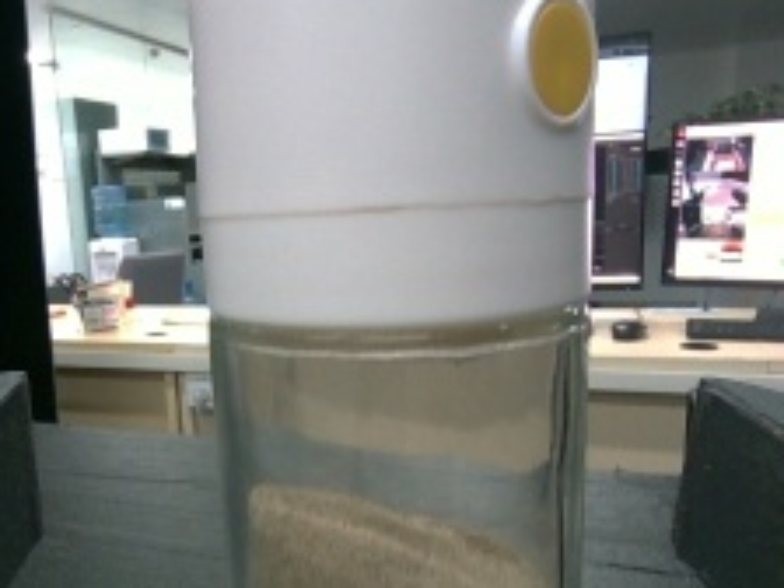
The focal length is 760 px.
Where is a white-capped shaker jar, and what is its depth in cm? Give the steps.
Pixel: (446, 540)
Edge pixels: (215, 357), (586, 357)
Size in pixels = 586 - 215 = 371 px
Actual size: about 5.6 cm
Distance = focal length * actual size / size in pixels = 760 * 5.6 / 371 = 11.5 cm
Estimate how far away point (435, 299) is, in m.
0.101
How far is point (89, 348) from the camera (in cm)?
168.0
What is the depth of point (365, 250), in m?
0.100
